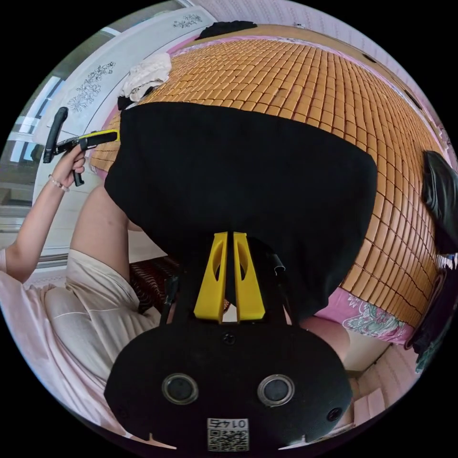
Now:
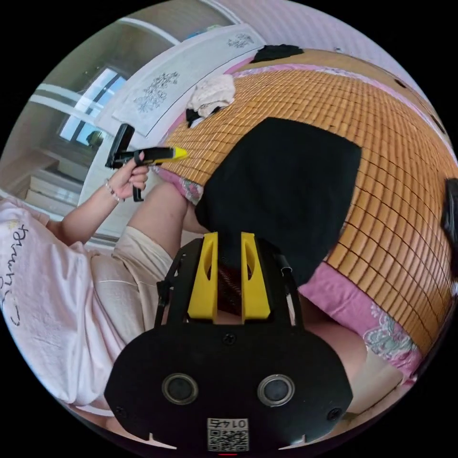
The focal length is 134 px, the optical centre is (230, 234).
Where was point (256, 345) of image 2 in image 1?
on the gripper
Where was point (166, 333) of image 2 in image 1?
on the gripper
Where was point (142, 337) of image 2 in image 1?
on the gripper
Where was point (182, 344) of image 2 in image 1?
on the gripper
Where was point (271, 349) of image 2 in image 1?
on the gripper
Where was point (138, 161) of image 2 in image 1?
moved
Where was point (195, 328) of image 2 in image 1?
on the gripper
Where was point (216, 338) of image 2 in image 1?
on the gripper
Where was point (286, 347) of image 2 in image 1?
on the gripper
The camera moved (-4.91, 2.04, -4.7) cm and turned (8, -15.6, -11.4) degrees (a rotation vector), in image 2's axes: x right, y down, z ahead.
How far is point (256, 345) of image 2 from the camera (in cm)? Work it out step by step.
Same point in image 1: it moves with the camera, so can't triangulate
Depth by eye ≈ 4.1 cm
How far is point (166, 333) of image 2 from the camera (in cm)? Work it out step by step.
Same point in image 1: it moves with the camera, so can't triangulate
Depth by eye ≈ 4.4 cm
